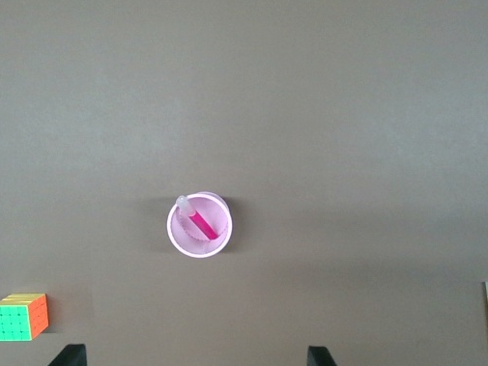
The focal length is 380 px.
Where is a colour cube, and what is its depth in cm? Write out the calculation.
Pixel: (19, 316)
Opposite edges: (19, 294), (19, 340)
Size in pixels = 340 - 294 = 46 px
Physical size ≈ 7.8 cm
Depth = focal length × physical size / size in pixels = 380 × 7.8 / 46 = 64.4 cm
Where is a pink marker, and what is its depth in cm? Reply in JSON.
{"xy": [186, 209], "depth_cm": 51.8}
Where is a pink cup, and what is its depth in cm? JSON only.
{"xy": [186, 238], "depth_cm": 59.6}
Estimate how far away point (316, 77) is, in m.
0.58
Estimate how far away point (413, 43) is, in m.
0.57
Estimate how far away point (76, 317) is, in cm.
65.2
